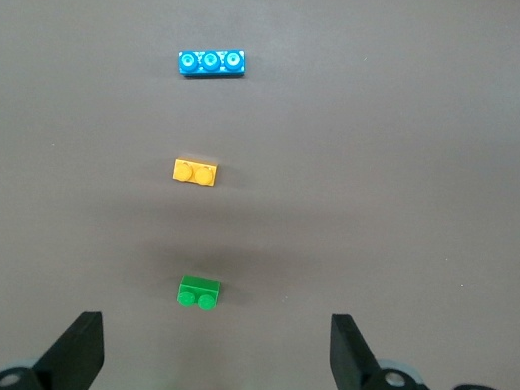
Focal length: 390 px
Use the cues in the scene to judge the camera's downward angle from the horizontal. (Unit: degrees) 77
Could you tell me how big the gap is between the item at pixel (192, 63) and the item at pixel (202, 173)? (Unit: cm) 12.3
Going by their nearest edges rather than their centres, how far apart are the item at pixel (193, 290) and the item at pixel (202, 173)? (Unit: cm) 16.4
